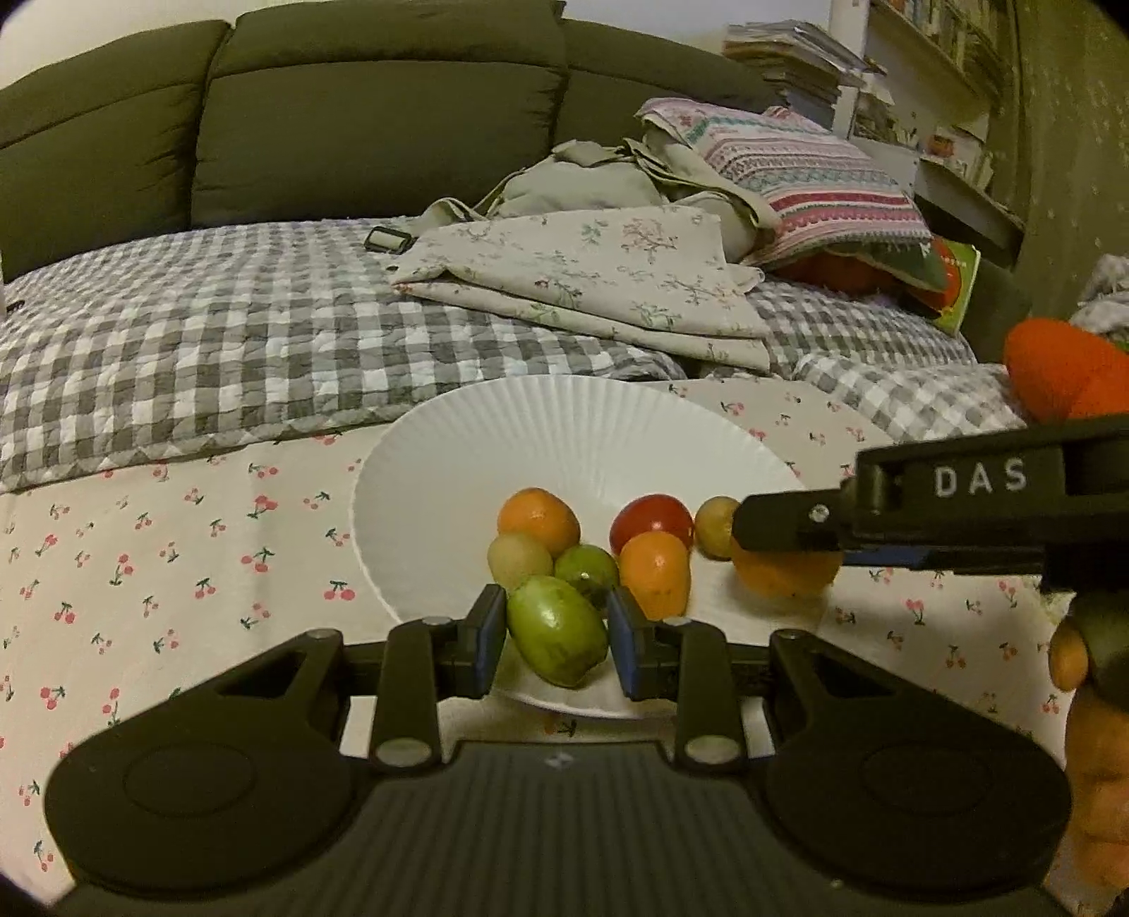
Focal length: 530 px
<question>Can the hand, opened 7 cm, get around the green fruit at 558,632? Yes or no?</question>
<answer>Yes.</answer>
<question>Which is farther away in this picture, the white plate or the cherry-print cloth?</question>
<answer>white plate</answer>
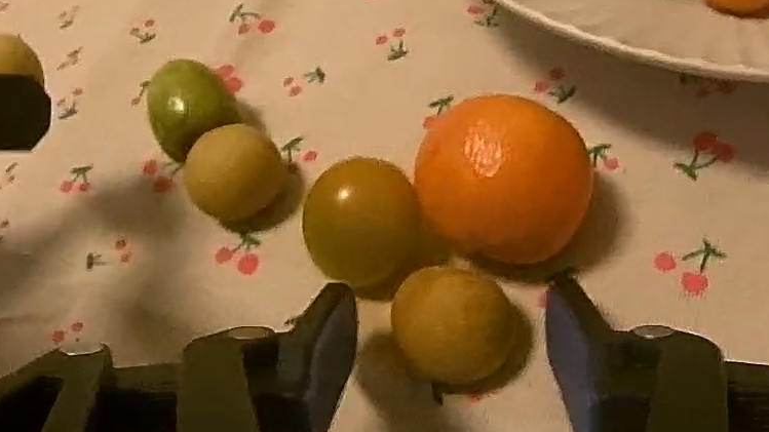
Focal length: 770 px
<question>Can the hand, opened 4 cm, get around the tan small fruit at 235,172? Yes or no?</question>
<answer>Yes.</answer>
